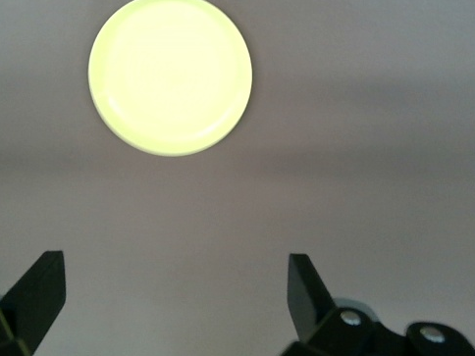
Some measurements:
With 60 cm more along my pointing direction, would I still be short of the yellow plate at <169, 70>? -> no
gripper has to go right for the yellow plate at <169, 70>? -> no
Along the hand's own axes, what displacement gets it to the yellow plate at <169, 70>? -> left by 2.9 cm, then up by 9.1 cm, then forward by 29.3 cm
